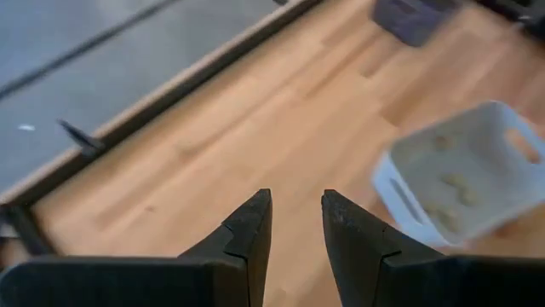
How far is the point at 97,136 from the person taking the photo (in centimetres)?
39.9

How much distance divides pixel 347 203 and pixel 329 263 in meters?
0.294

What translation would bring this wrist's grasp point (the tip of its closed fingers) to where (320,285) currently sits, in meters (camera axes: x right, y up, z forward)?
(0.048, -0.142, 0.232)

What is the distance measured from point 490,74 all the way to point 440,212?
298 mm

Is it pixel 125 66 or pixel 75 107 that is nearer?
pixel 75 107

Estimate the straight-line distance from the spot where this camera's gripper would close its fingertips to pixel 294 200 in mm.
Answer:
280

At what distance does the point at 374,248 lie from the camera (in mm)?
63

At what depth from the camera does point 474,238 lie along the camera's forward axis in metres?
0.370

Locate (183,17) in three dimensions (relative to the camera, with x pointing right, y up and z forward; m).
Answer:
(-0.573, 0.873, 1.731)

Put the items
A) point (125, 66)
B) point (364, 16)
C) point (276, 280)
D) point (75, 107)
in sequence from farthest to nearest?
point (125, 66) > point (75, 107) > point (364, 16) > point (276, 280)

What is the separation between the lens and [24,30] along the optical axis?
164.0 cm

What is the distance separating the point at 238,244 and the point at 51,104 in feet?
5.968

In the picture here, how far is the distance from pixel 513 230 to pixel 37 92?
1.981 m

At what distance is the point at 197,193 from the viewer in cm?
38.5

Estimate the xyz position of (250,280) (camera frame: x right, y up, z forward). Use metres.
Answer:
(-0.005, -0.027, 0.060)

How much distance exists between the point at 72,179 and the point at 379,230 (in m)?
0.441

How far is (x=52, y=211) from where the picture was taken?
366 millimetres

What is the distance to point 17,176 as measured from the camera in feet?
4.152

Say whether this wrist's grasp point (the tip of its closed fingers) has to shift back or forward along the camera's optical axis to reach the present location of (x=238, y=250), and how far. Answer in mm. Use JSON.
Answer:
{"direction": "back", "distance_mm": 49}

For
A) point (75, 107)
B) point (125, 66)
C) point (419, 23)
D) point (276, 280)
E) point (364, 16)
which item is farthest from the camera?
point (125, 66)

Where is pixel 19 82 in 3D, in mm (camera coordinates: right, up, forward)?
(-1384, 398, 1482)

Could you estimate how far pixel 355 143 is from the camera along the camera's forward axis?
0.426 m

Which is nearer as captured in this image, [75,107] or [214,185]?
[214,185]

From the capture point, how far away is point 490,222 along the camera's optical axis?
14.67 inches

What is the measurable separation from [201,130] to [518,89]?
550 mm

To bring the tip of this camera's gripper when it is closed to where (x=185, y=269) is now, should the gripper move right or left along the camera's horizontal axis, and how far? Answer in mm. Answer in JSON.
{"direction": "left", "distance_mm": 21}

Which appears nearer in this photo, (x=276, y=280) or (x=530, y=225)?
(x=276, y=280)
